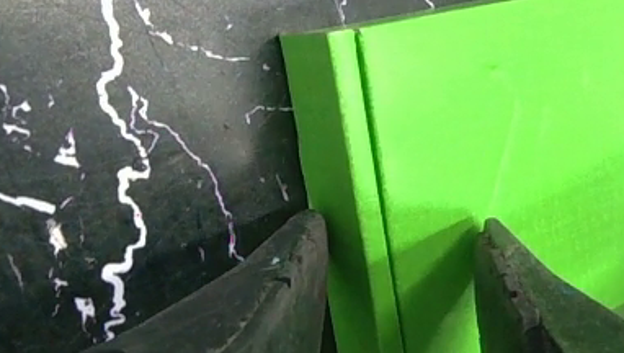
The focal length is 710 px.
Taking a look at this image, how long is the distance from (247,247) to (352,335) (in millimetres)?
28

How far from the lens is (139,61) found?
0.136 meters

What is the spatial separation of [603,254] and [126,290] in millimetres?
107

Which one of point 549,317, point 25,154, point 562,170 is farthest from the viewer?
point 562,170

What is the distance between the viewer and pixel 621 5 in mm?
156

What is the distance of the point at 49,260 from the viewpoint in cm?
13.6

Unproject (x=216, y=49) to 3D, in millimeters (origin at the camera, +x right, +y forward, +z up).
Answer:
(-18, 142, 25)

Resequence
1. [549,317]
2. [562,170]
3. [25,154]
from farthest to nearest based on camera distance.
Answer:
[562,170]
[25,154]
[549,317]

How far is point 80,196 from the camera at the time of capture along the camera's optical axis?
5.36 inches

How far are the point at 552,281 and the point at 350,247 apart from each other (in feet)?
0.165

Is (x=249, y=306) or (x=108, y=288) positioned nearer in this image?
(x=249, y=306)

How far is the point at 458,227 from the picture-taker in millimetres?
144

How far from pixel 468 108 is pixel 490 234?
0.106 ft

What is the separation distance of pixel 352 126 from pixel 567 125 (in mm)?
54

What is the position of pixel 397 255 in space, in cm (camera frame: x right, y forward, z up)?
(1.7, 13.9, -1.5)

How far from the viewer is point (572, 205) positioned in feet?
0.515

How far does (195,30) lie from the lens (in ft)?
0.459

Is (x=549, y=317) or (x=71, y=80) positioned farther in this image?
(x=71, y=80)

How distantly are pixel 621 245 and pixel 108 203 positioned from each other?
11.7cm

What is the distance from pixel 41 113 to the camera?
0.131 m

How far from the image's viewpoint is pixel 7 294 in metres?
0.134

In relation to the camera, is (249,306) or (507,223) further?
(507,223)

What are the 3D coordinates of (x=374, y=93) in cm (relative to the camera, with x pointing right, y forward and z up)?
(1.2, 13.2, 1.6)
